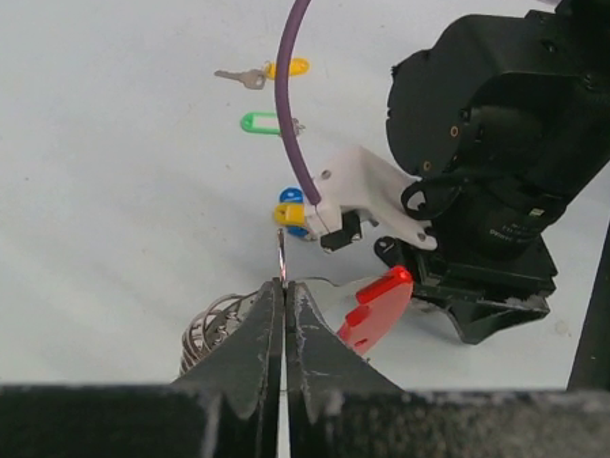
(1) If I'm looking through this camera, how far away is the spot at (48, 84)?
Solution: about 50.8 cm
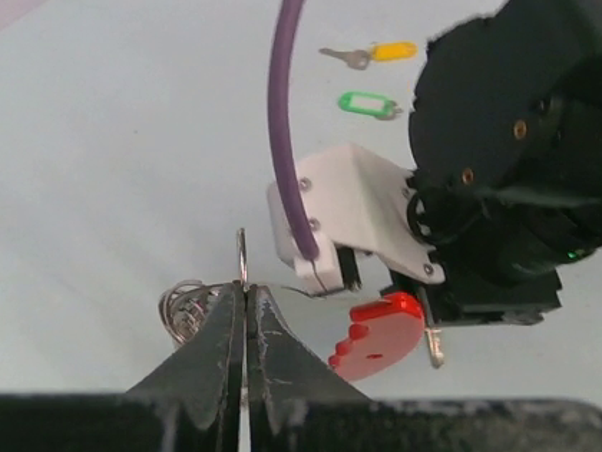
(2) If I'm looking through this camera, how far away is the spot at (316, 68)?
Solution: about 56.6 cm
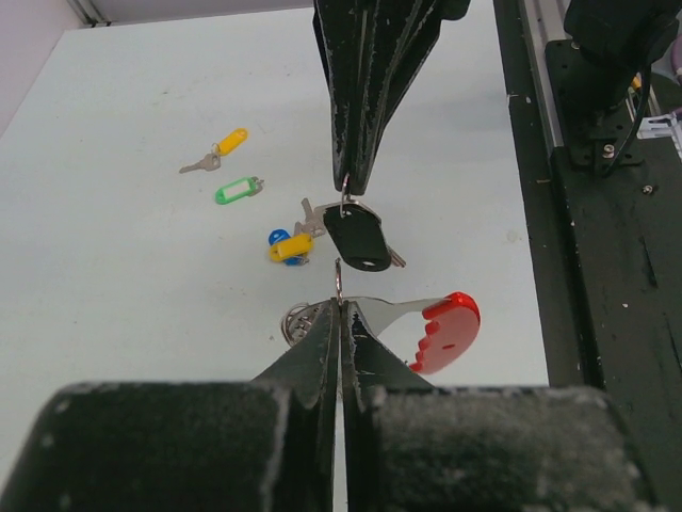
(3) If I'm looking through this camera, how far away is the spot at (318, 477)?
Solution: about 6.2 cm
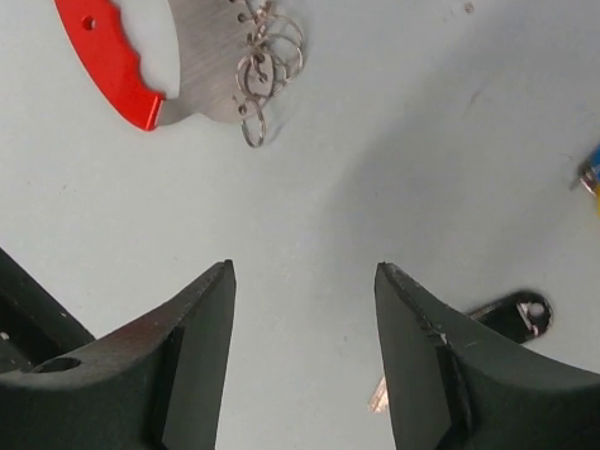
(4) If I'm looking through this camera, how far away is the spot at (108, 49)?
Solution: about 24.1 cm
